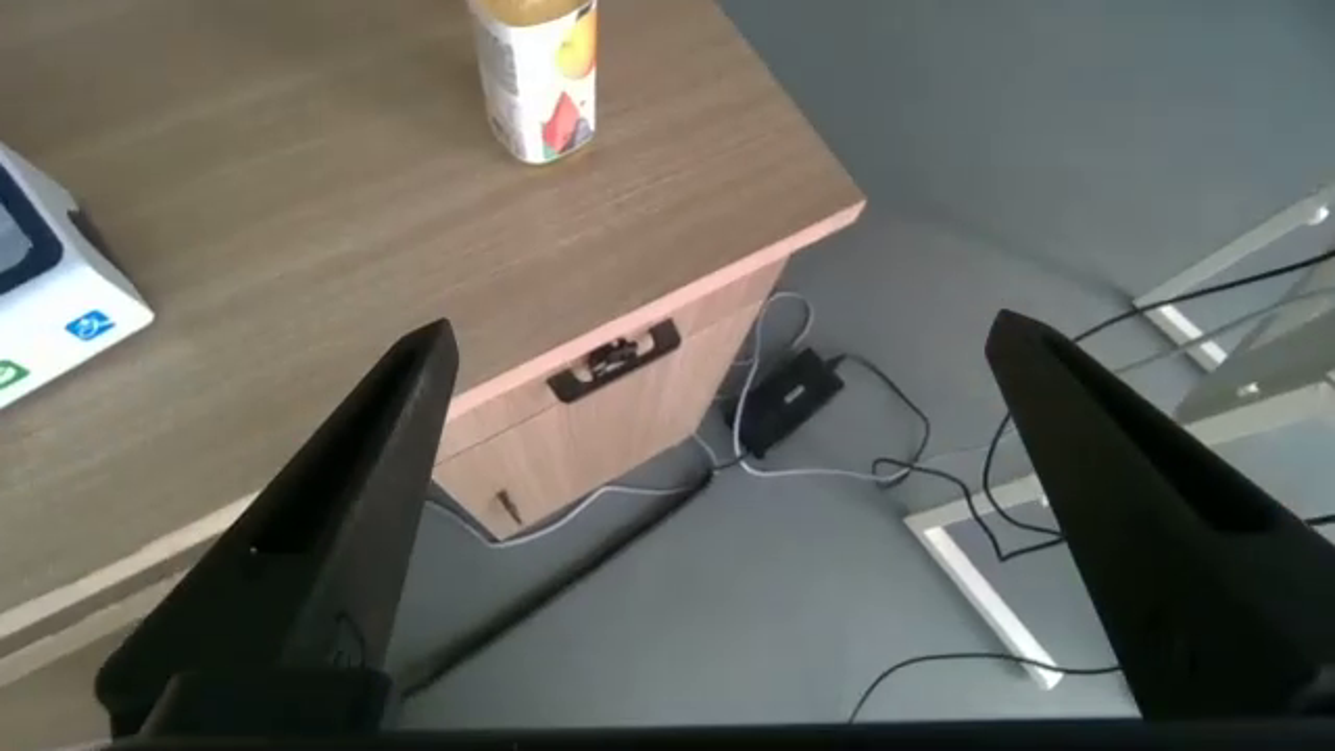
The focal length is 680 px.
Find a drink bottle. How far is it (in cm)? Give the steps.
Location: (539, 71)
Edges: (482, 82), (595, 82)
Size in pixels = 595 - 482 = 113 px
True size ≈ 6.4 cm
Depth = focal length × true size / size in pixels = 680 × 6.4 / 113 = 38.5 cm
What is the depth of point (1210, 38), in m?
1.77
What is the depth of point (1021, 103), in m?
1.60
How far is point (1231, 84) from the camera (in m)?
1.71
